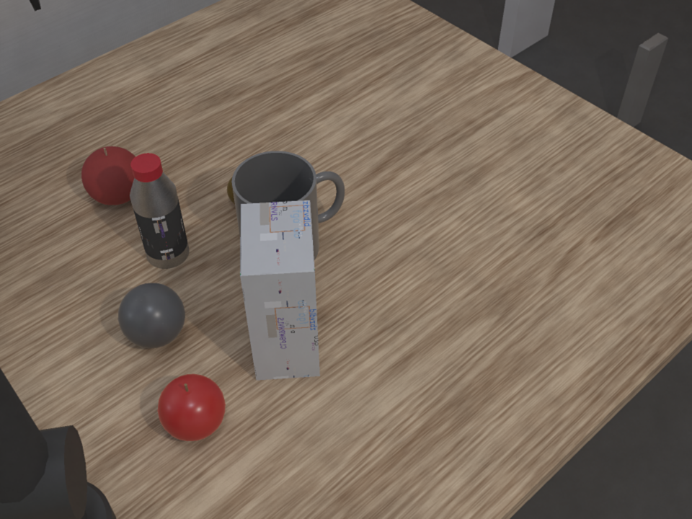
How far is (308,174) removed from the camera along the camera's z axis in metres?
0.900

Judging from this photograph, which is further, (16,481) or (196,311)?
(196,311)

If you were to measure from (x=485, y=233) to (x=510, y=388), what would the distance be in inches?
8.28

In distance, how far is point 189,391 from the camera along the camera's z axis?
76.2cm

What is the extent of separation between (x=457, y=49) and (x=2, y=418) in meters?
0.874

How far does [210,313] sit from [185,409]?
0.524 ft

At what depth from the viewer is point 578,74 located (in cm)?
261.8

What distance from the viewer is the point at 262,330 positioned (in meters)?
0.775

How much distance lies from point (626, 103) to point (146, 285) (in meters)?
1.867

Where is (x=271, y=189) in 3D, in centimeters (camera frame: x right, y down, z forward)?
(-8.4, -7.9, 94.4)

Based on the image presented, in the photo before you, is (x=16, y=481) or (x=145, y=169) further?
(x=145, y=169)

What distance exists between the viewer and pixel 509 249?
3.125 feet

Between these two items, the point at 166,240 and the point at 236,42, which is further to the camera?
the point at 236,42

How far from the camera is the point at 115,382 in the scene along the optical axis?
0.837 meters

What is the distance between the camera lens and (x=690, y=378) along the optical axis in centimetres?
187.7

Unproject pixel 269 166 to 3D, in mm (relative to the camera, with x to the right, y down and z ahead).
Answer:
(-84, -102, 917)

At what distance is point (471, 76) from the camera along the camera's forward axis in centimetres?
116.6
